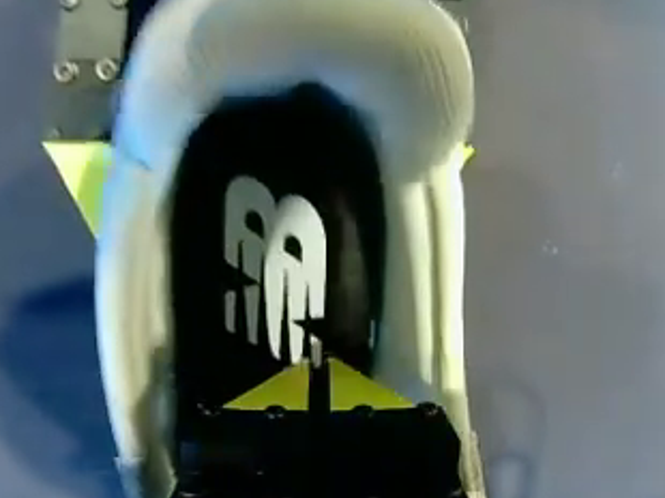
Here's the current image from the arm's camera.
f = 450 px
* **camera depth of the dark insole located at [282, 207] (millimetres):** 119
* **depth separation point [26, 368] to point [558, 136] (millimetres):** 41
* **lens-to-point [556, 310] distance (millimetres):** 202
* **range to point [537, 99] (millimetres):** 186
